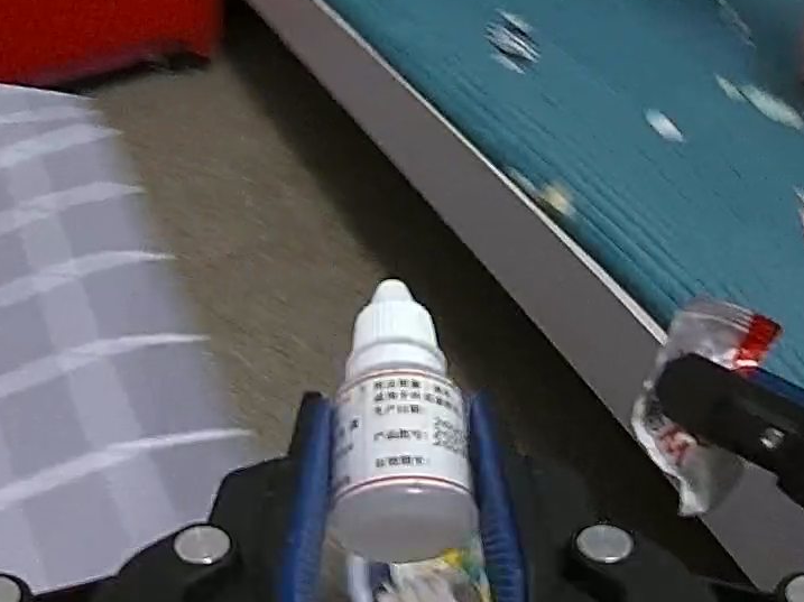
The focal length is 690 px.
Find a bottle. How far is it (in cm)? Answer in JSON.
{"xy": [405, 505], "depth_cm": 10.0}
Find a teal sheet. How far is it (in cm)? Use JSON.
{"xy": [624, 74], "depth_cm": 91.8}
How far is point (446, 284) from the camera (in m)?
1.170
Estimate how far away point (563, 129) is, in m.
0.791
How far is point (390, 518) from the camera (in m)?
0.101
